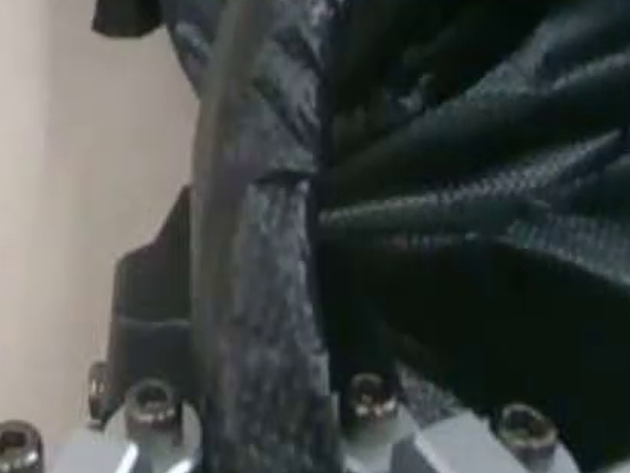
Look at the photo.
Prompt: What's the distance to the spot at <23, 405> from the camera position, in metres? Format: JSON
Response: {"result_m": 0.393}

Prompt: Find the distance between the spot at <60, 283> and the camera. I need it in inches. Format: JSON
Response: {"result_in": 15.0}

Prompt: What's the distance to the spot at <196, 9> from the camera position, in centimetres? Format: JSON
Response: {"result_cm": 27.8}

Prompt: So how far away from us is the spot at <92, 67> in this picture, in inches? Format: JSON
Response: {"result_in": 13.8}

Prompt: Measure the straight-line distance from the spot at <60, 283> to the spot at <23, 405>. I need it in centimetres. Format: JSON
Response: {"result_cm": 5.9}

